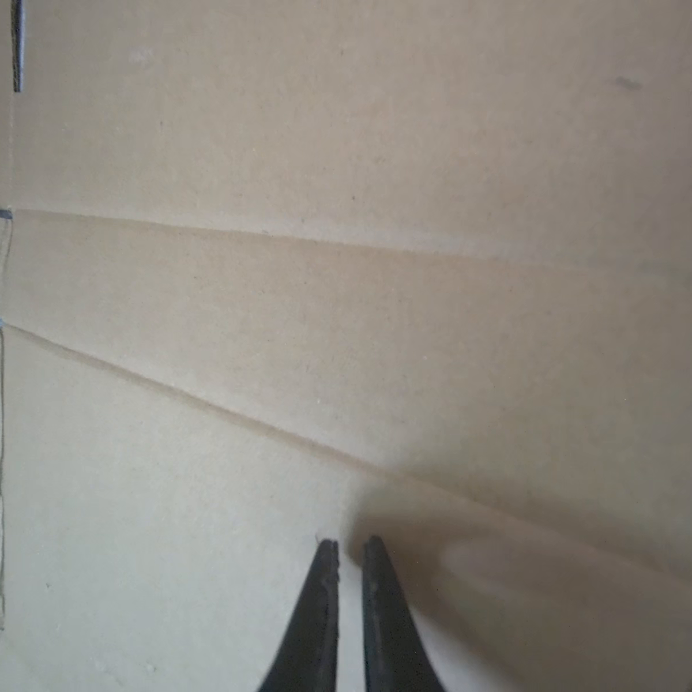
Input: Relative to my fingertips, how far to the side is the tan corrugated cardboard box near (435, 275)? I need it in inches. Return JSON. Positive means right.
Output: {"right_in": 0.8}
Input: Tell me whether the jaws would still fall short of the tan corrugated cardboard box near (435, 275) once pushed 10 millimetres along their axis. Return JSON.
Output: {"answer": true}
